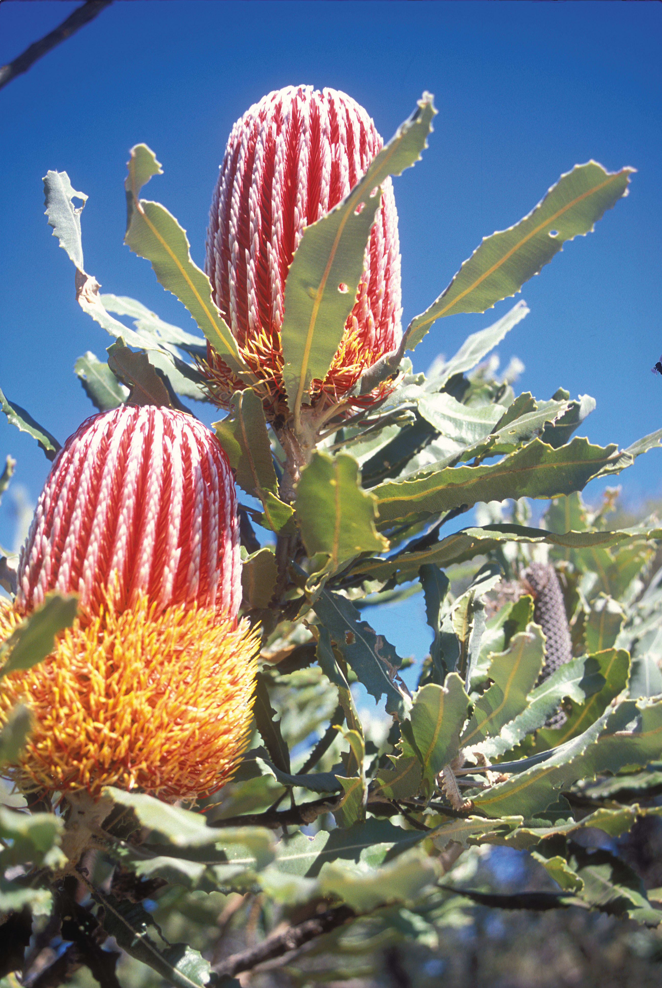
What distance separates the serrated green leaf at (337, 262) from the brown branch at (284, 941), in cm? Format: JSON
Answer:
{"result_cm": 30}
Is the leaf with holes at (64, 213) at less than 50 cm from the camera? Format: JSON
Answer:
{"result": true}
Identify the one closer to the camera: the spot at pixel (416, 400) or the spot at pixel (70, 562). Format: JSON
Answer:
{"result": "spot at pixel (70, 562)"}
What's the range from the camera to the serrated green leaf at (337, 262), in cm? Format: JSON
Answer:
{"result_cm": 37}
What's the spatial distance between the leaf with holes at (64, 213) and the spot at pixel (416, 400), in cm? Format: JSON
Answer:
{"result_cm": 17}
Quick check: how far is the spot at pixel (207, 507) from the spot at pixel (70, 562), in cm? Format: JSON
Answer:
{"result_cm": 5}
